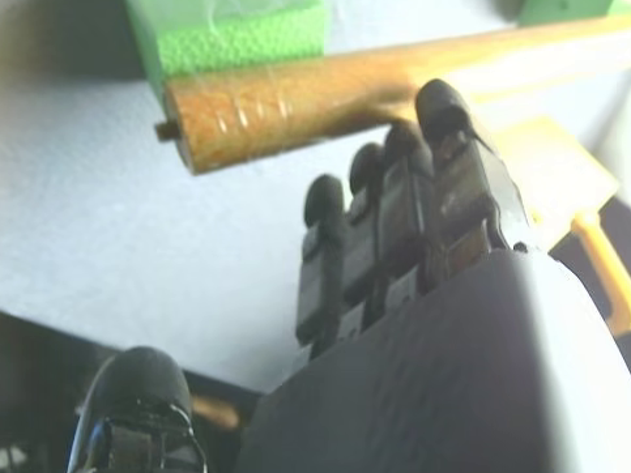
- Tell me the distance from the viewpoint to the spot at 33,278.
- 0.269 m
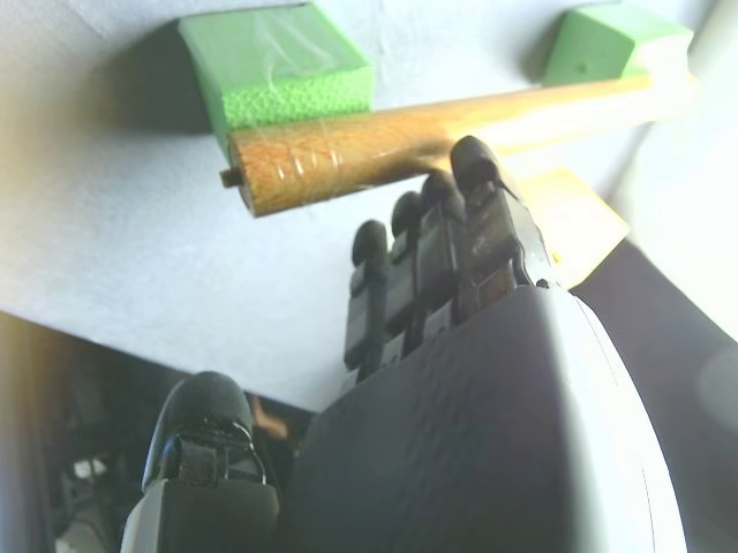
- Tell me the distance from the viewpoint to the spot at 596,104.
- 0.202 m
